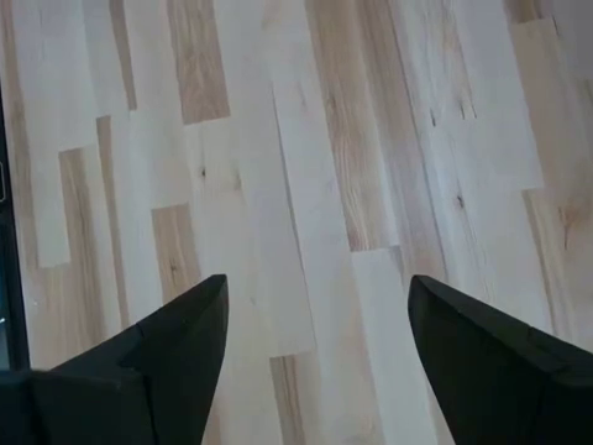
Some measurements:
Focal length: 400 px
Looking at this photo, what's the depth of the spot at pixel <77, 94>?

approximately 391 millimeters

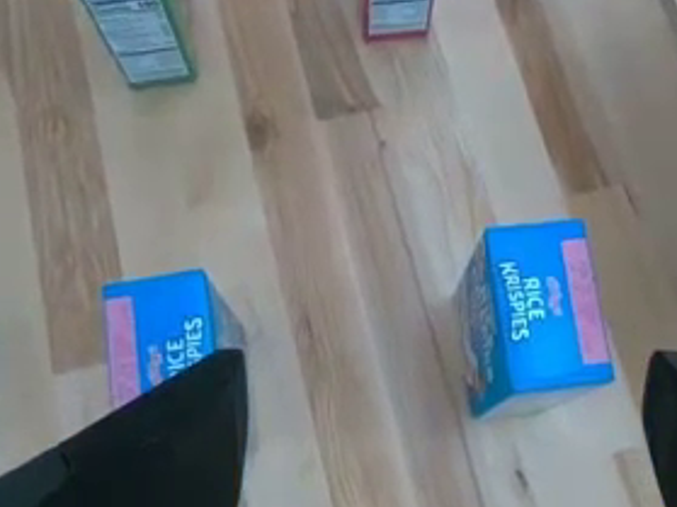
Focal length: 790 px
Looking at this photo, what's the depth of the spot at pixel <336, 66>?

approximately 498 millimeters

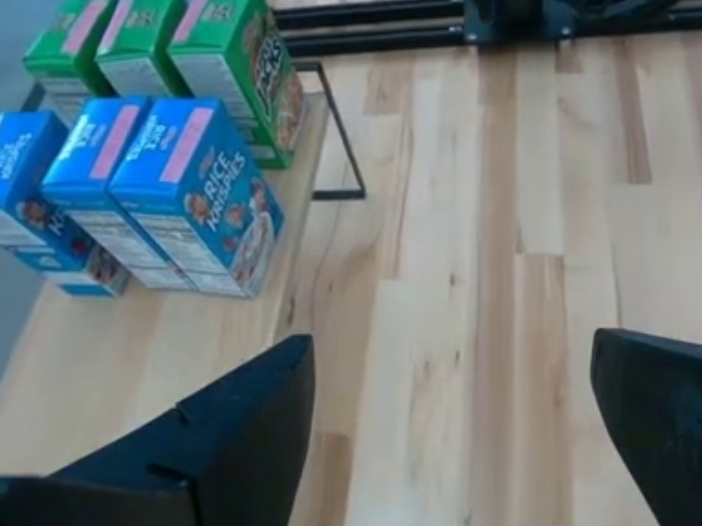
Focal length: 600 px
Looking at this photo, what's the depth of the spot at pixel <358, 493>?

approximately 479 millimeters

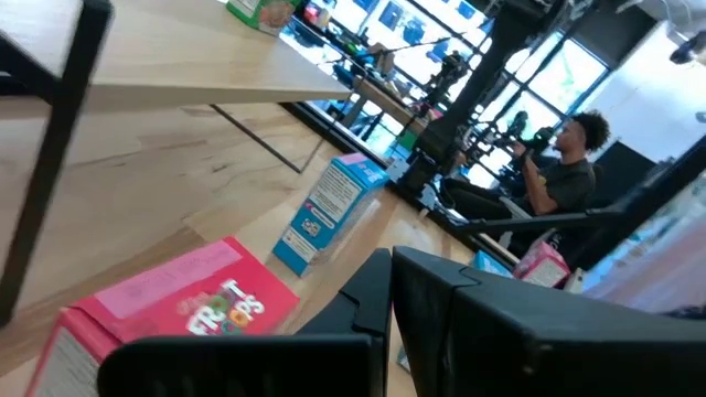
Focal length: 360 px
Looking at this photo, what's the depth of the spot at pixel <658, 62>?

approximately 3348 millimeters

